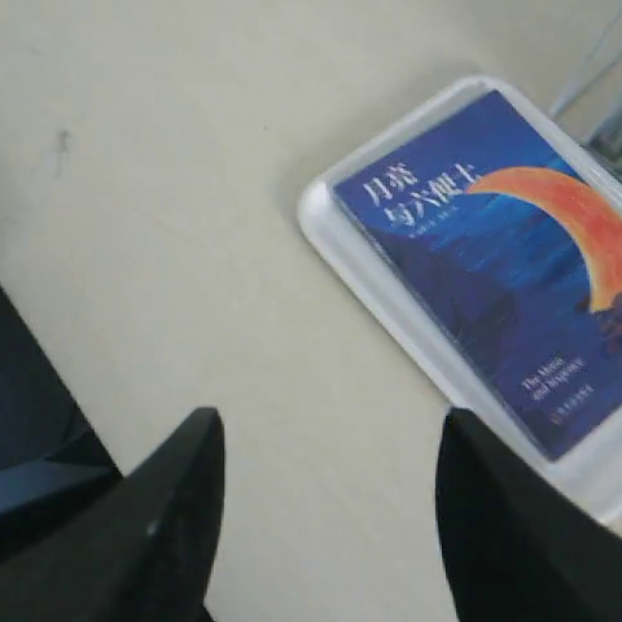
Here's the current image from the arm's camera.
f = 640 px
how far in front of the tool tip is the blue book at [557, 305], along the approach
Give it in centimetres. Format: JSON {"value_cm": 26.5}
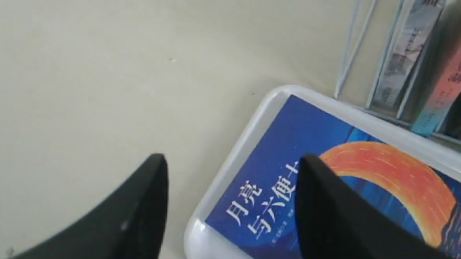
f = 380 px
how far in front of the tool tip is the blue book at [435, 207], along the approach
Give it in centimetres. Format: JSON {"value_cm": 15.1}
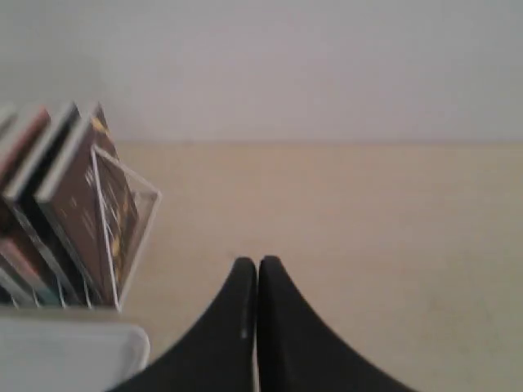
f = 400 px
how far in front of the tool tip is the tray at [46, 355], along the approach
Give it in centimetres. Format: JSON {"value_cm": 24.5}
